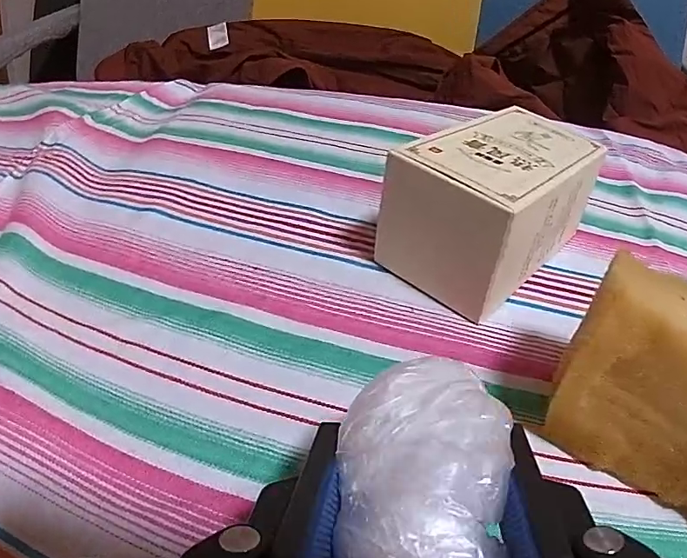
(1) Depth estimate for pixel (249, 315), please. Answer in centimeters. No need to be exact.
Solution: 18 centimeters
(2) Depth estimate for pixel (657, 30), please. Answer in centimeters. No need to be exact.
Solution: 73 centimeters
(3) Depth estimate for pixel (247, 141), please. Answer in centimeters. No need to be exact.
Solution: 30 centimeters
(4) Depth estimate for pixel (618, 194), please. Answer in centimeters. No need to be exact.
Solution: 28 centimeters
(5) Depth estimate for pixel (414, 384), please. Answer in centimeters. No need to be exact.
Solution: 11 centimeters
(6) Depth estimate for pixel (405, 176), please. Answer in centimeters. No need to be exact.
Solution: 18 centimeters
